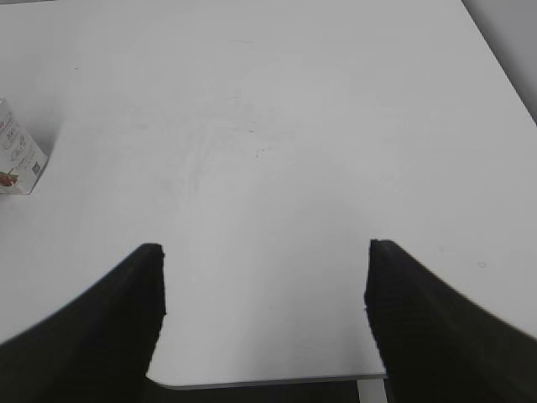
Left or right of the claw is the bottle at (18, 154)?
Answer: Left.
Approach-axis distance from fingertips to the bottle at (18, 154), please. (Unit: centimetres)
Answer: Around 29.4 cm.
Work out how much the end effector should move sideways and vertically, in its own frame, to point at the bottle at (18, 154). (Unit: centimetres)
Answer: Left by 24.0 cm; down by 6.8 cm.
